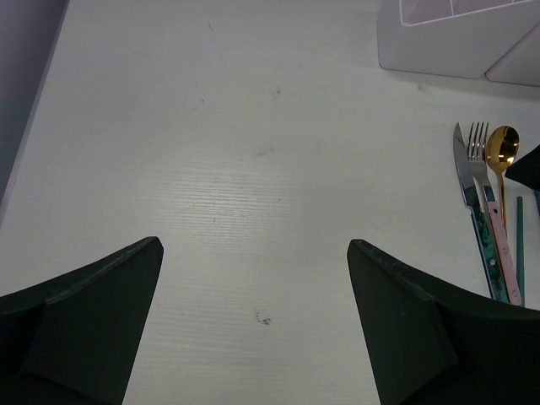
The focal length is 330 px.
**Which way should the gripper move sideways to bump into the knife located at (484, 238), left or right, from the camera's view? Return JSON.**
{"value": "right"}

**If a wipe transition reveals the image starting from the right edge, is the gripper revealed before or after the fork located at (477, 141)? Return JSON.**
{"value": "after"}

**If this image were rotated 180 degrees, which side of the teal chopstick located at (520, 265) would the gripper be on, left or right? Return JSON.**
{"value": "right"}

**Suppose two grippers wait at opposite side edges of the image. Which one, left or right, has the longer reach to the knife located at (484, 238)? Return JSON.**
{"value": "left"}

